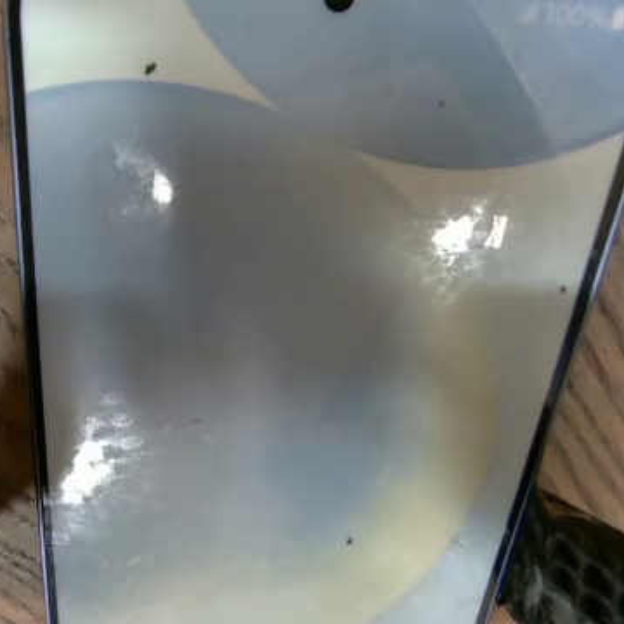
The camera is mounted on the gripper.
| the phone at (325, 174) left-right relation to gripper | Right. |
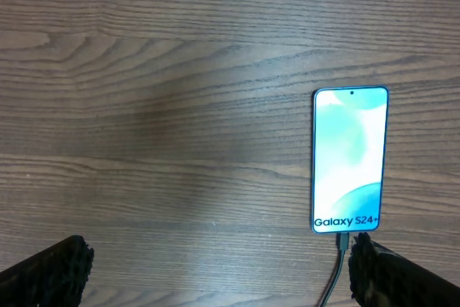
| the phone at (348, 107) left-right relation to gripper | Right. |
